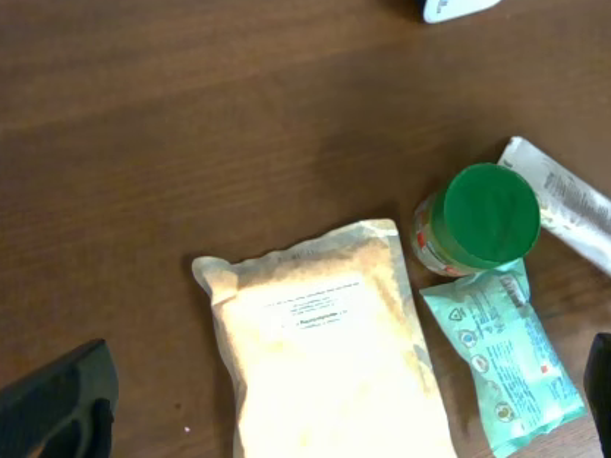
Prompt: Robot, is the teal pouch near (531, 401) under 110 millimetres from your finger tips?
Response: No.

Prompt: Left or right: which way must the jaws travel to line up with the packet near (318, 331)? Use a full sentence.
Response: To center on the packet near (318, 331), the arm must translate left.

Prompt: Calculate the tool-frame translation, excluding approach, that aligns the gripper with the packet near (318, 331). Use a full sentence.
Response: The sideways and vertical offset from the gripper's axis to the packet near (318, 331) is 24 millimetres to the left and 154 millimetres down.

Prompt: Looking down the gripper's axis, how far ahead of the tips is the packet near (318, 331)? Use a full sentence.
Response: Depth-wise, along the approach, the packet near (318, 331) lies in front of the fingers by 180 millimetres.

